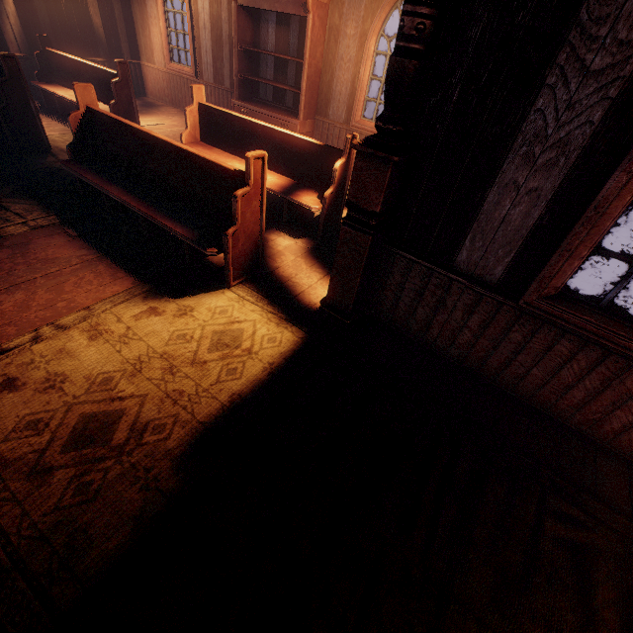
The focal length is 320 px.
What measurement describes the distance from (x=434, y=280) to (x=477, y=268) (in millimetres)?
353

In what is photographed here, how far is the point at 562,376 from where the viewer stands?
256 centimetres

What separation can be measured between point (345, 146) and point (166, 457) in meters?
3.83

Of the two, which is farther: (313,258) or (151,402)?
(313,258)

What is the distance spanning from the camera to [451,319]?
290 centimetres

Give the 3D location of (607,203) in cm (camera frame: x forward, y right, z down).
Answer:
(189, 174, -68)

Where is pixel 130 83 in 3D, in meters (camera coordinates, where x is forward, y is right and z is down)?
(6.02, -3.55, -4.43)

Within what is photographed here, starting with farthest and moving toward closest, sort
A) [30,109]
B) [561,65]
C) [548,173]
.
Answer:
[30,109]
[548,173]
[561,65]

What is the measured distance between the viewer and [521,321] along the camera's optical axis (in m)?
2.54

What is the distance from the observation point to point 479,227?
95.8 inches

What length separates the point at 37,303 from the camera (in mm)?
2896

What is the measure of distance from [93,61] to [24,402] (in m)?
10.4

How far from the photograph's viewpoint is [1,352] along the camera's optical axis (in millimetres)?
2441

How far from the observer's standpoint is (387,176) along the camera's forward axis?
7.29 feet

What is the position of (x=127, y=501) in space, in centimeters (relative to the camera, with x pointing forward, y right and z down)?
(183, -110, 107)

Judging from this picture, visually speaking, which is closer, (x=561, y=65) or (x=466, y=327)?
(x=561, y=65)

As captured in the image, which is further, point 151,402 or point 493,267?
point 493,267

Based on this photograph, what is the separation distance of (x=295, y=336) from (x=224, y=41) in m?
8.16

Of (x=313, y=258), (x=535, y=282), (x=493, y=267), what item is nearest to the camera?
(x=535, y=282)

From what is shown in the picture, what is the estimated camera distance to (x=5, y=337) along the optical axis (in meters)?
2.57

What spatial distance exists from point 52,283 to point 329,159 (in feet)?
11.4

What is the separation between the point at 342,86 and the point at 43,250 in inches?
235

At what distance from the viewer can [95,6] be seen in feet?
26.0
